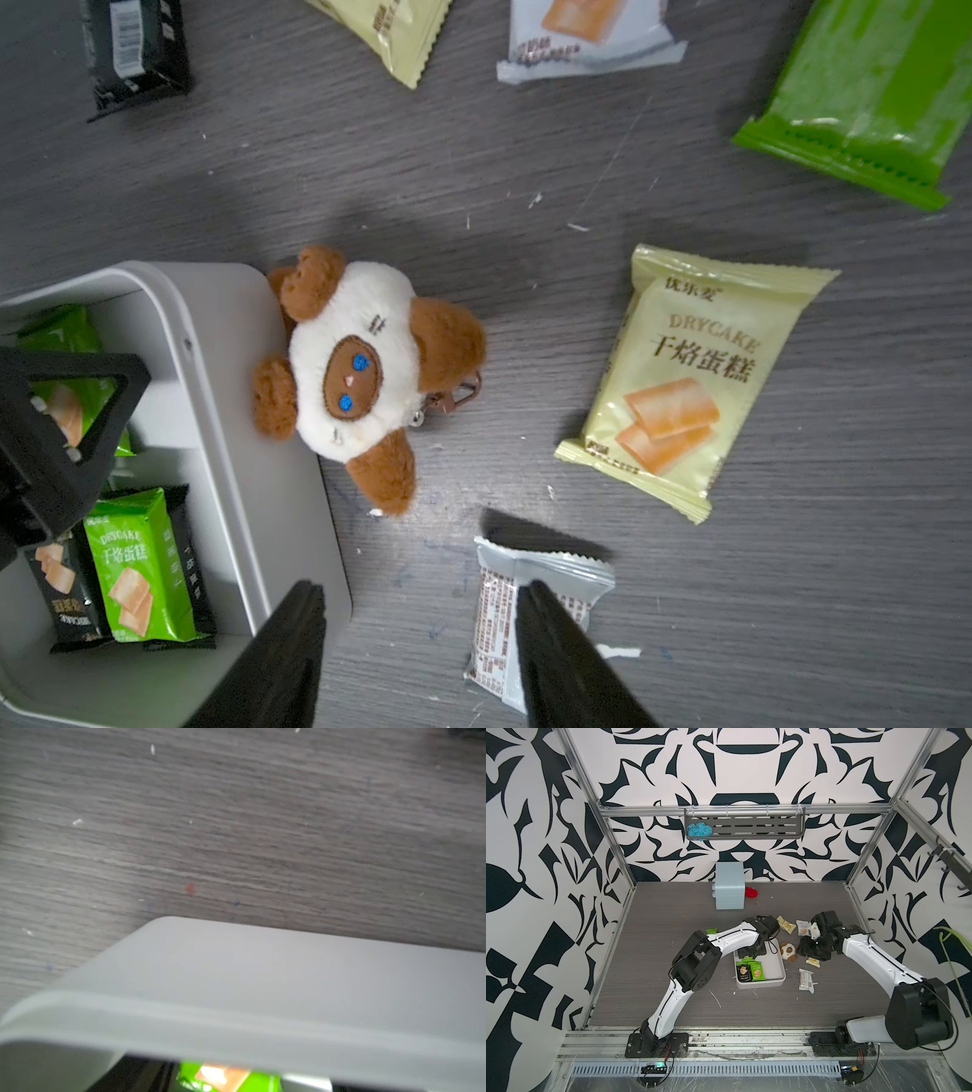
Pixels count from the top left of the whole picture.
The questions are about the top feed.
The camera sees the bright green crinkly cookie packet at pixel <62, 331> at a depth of 6.9 inches.
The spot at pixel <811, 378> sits 6.1 inches from the camera.
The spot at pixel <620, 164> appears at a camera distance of 5.9 inches.
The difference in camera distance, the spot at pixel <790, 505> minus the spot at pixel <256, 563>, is 1.0 inches.
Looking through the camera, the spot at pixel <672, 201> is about 5.9 inches away.
